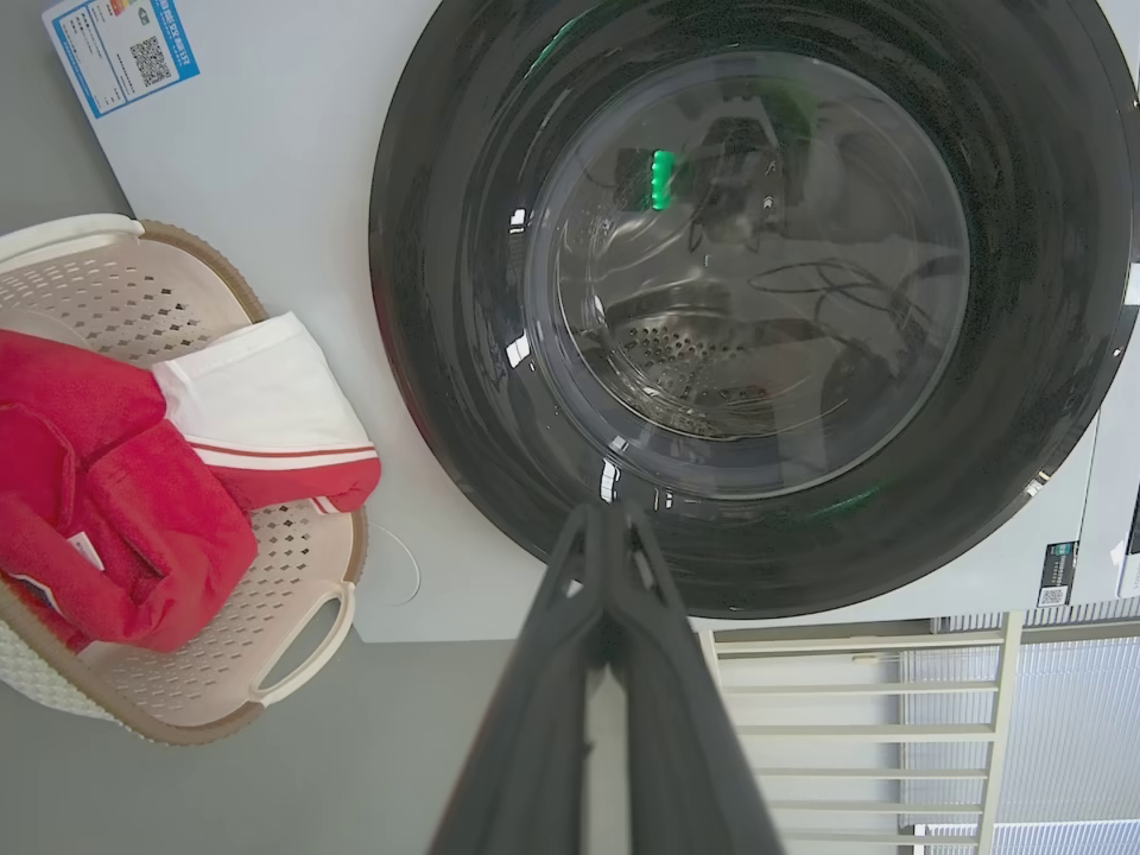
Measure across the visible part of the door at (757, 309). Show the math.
Physical size ≈ 44.0 cm
Endpoints: (377, 309), (1137, 309)
Size in pixels = 1137 - 377 = 760 px
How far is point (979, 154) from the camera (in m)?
0.308
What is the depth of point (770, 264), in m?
0.383
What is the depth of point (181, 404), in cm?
37.9
